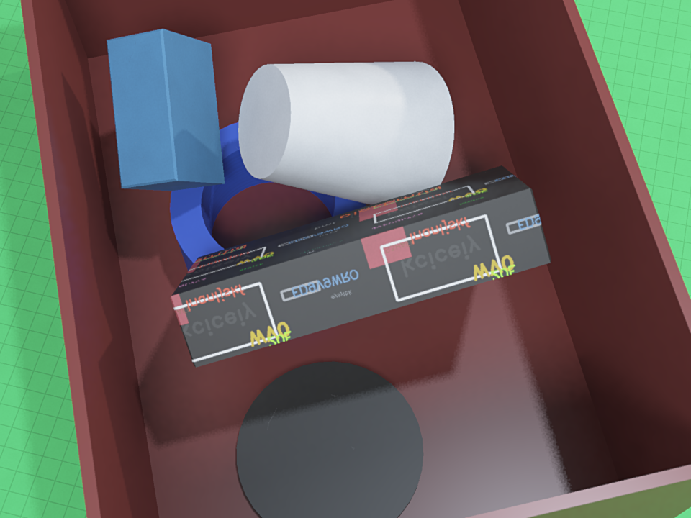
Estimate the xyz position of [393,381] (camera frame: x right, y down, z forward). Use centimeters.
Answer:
(2.7, 7.0, 60.9)

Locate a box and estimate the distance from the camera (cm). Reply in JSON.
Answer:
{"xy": [359, 265], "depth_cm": 47.8}

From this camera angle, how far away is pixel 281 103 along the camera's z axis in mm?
521

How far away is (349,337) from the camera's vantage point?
62.1 centimetres

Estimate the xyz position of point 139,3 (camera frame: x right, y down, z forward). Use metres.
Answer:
(-0.128, -0.159, 0.664)

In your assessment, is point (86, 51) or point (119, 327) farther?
point (86, 51)

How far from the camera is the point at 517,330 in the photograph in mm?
622

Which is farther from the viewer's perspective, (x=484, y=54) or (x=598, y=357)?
(x=484, y=54)

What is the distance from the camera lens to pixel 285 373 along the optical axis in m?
0.61

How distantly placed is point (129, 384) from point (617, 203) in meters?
0.27

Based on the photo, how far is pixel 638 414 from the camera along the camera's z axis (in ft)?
1.74

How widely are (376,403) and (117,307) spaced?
154 mm

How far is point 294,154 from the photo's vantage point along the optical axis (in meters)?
0.52

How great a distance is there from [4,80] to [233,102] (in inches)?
5.99

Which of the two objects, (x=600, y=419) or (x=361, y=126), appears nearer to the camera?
(x=361, y=126)

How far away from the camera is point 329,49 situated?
0.70m

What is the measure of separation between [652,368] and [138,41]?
304 mm

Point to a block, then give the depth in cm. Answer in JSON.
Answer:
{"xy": [165, 111], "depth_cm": 54.7}

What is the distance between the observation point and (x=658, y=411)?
0.50 meters
